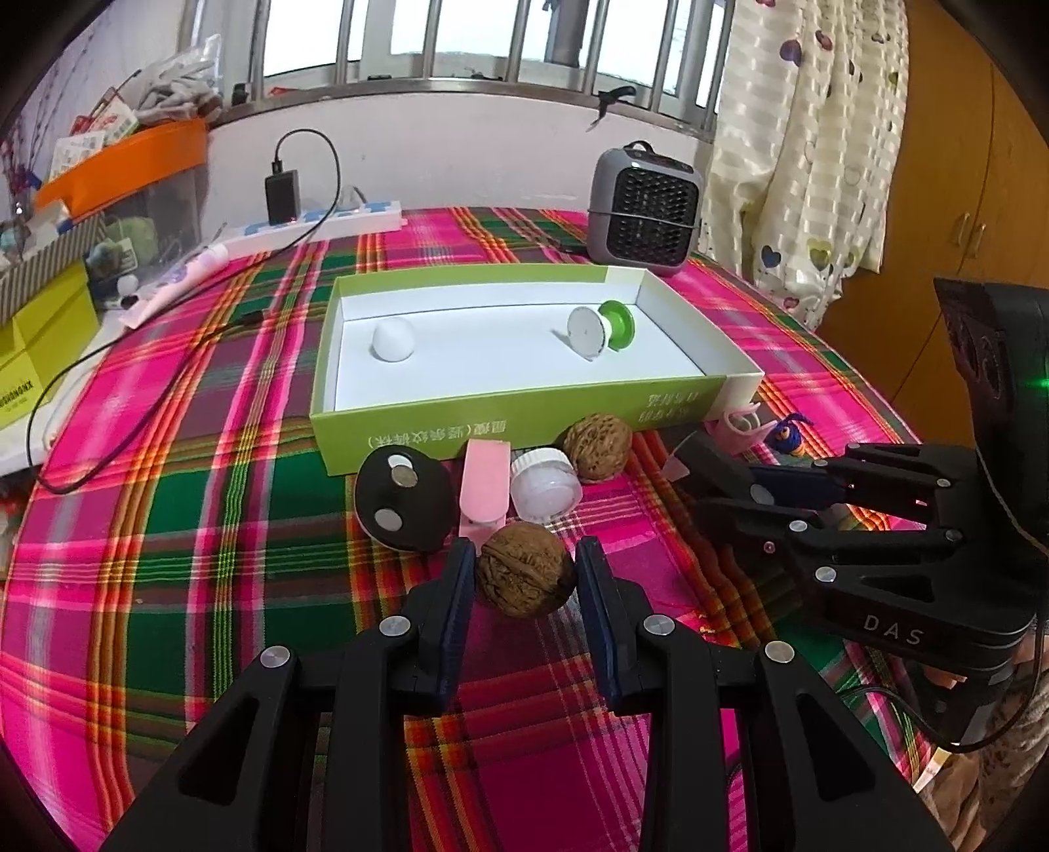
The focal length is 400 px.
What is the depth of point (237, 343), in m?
0.232
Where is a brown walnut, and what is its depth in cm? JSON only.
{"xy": [523, 577], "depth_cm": 10.6}
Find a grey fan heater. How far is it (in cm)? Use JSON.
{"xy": [643, 207], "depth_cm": 33.1}
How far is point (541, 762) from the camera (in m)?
0.098
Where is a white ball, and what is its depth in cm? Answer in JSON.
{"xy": [394, 339], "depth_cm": 21.3}
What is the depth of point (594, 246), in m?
0.368
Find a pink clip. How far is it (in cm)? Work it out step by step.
Position in the image: (487, 482)
Opposite edges: (459, 494), (509, 496)
Span in pixels = √((509 - 459)² + (496 - 494)²) = 50 px
Real span ≈ 1.8 cm
Depth = focal length × real span / span in pixels = 400 × 1.8 / 50 = 14.4 cm
